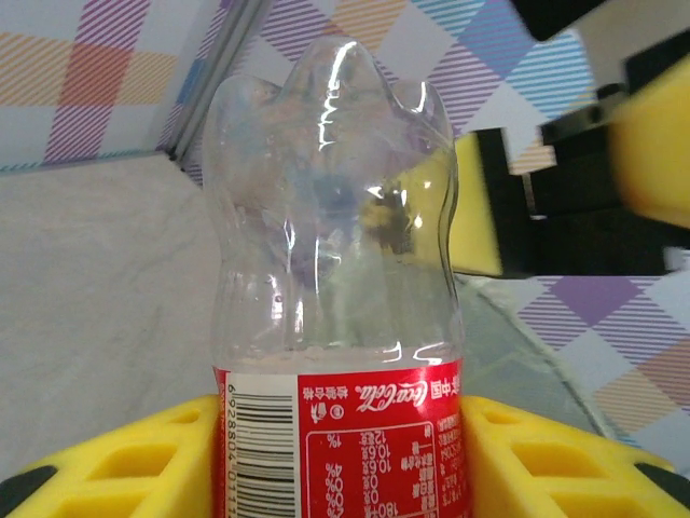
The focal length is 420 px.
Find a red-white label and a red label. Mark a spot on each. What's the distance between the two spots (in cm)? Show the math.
Red-white label: at (356, 445), depth ≈ 6.6 cm
Red label: at (382, 455), depth ≈ 6.6 cm
Difference across the image ≈ 0.4 cm
Depth difference = 6.6 - 6.6 = 0.0 cm
Straight-line distance = √(difference across the image² + depth difference²) = √(0.4² + 0.0²) = 0.4 cm
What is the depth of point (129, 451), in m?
0.07
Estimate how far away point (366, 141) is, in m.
0.08
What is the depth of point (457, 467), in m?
0.07
